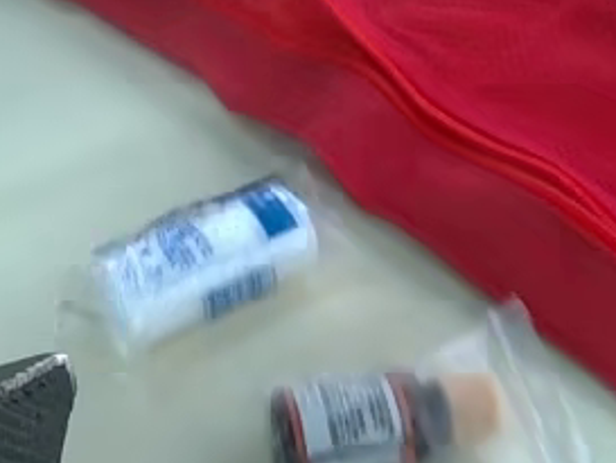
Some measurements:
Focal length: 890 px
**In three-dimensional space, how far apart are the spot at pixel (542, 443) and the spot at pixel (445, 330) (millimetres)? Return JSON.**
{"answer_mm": 46}

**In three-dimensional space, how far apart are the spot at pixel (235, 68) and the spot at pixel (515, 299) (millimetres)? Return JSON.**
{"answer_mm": 133}

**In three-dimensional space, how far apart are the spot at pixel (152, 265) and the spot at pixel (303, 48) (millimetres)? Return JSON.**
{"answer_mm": 111}

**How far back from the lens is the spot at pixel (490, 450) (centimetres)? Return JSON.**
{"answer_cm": 24.9}

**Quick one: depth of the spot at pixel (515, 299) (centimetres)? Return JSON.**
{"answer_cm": 27.9}

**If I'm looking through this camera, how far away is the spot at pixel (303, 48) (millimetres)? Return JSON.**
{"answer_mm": 325}

